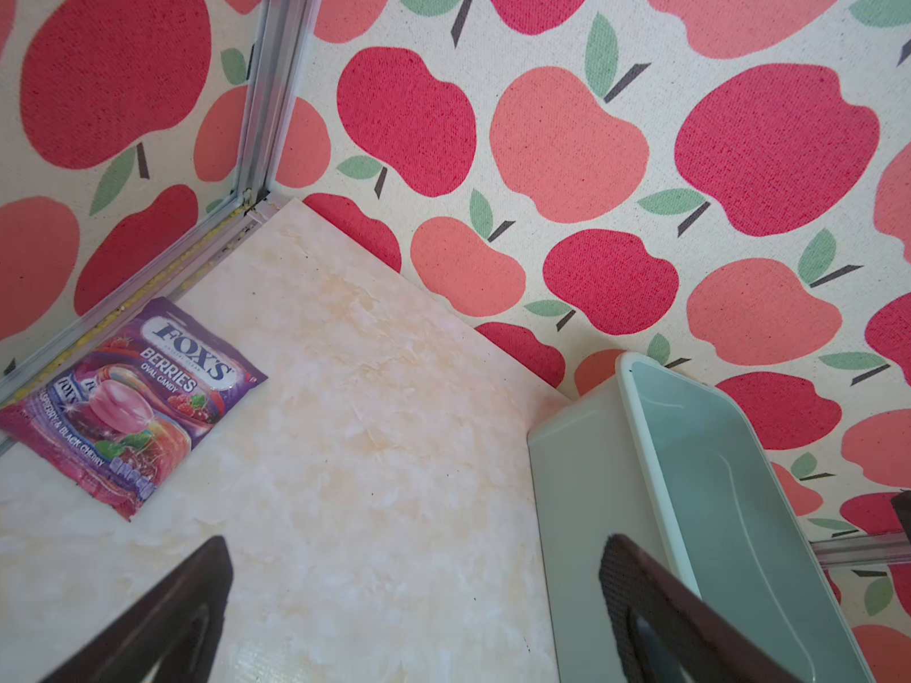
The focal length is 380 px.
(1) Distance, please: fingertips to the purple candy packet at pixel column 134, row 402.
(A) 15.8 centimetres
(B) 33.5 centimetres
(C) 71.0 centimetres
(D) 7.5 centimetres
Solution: B
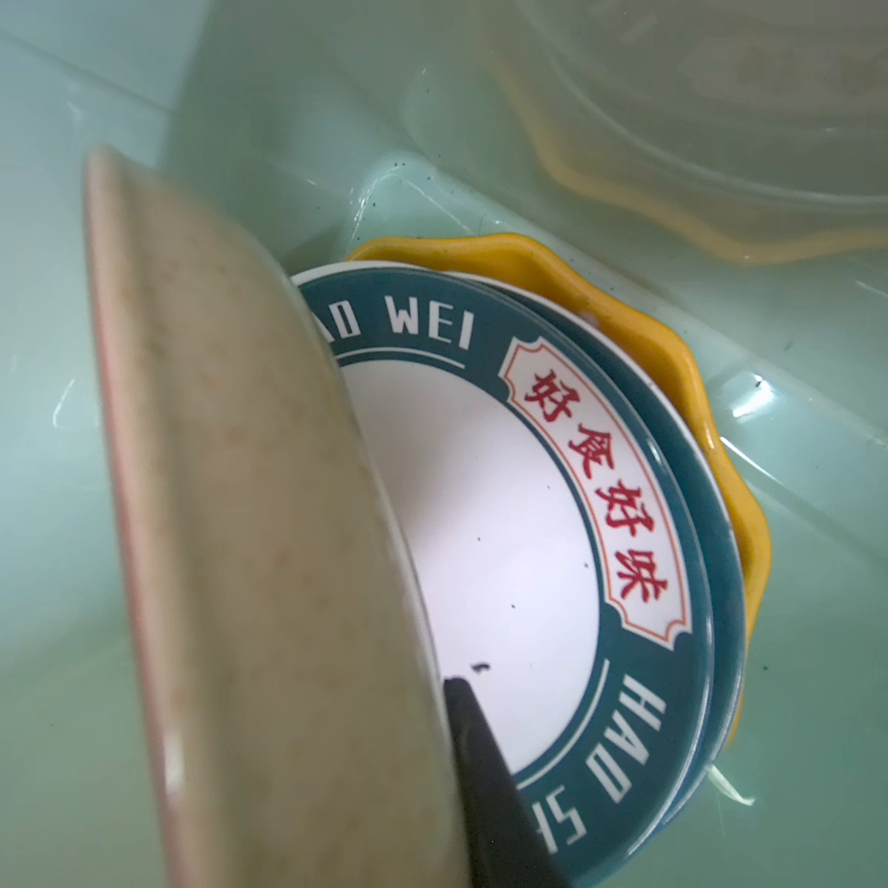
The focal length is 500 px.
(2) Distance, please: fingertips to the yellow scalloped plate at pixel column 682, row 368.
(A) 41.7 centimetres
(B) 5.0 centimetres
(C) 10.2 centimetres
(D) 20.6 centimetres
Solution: C
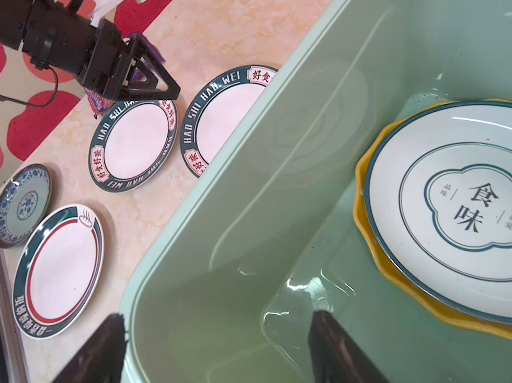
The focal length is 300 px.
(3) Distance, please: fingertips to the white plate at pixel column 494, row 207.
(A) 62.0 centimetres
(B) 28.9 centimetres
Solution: B
